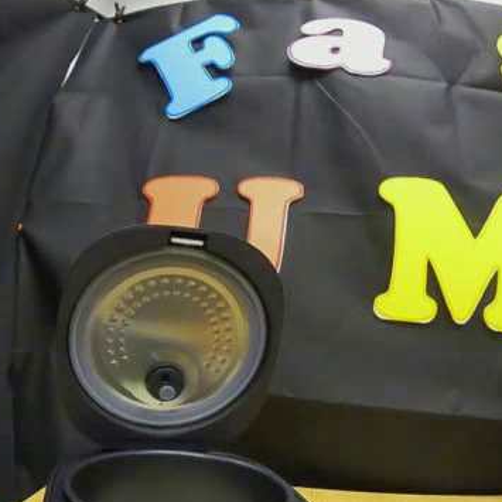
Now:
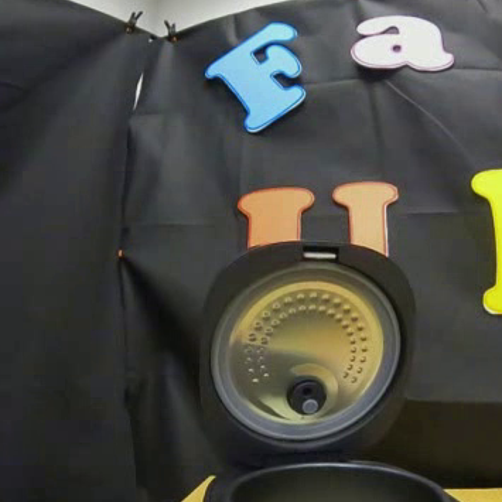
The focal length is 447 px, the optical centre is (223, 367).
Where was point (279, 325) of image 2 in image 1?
[141, 308]
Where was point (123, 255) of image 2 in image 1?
[23, 229]
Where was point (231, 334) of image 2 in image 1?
[91, 313]
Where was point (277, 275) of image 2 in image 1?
[143, 257]
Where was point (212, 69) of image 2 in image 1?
[147, 54]
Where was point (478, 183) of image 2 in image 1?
[386, 188]
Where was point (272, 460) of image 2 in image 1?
[124, 444]
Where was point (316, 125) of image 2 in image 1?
[236, 117]
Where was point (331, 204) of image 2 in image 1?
[235, 196]
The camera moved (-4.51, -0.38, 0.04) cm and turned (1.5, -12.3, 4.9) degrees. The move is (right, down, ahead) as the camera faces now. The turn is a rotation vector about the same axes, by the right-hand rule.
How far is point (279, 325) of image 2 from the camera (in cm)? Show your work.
In image 1: (141, 308)
Lens distortion: too large to triangulate
Estimated depth ≈ 42.1 cm
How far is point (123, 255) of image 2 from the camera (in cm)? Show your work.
In image 1: (23, 229)
Lens distortion: too large to triangulate
Estimated depth ≈ 91.4 cm
